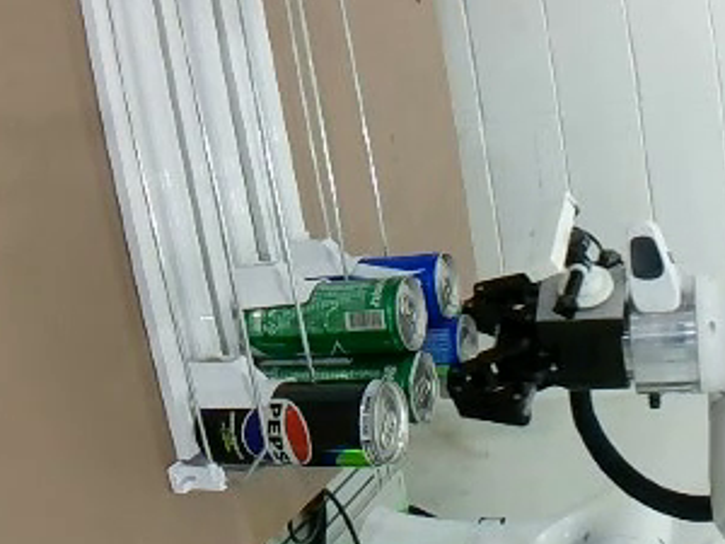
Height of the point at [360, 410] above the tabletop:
13.9 centimeters
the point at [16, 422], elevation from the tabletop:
0.0 centimeters
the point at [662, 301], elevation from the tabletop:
30.4 centimeters
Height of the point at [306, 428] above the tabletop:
10.3 centimeters
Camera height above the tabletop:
37.2 centimeters
